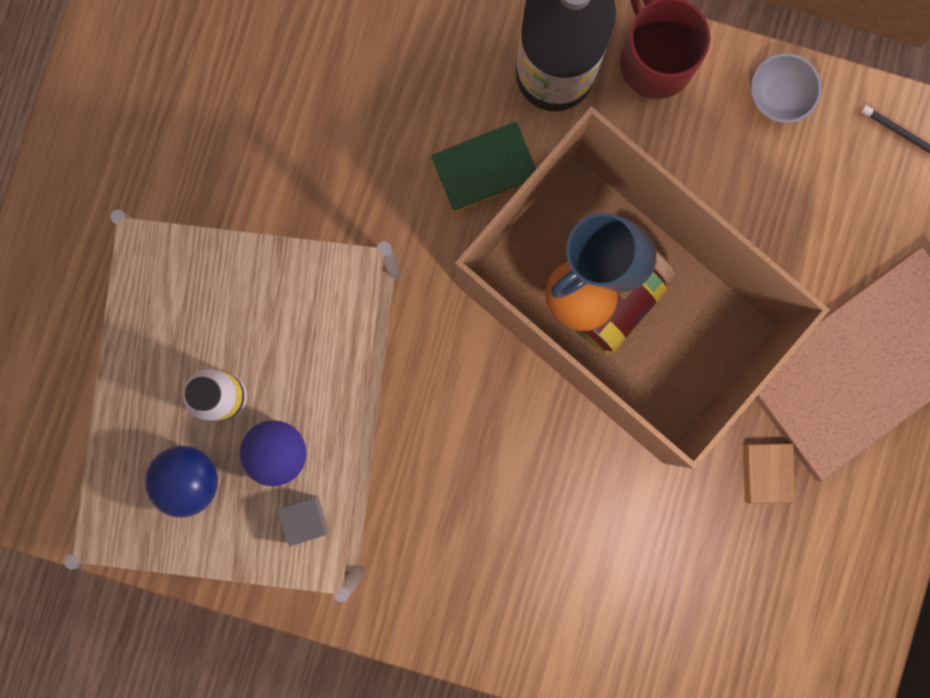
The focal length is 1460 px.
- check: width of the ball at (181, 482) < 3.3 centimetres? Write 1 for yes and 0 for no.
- 0
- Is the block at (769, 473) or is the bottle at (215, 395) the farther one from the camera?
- the block
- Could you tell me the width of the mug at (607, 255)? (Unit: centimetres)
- approximately 9 centimetres
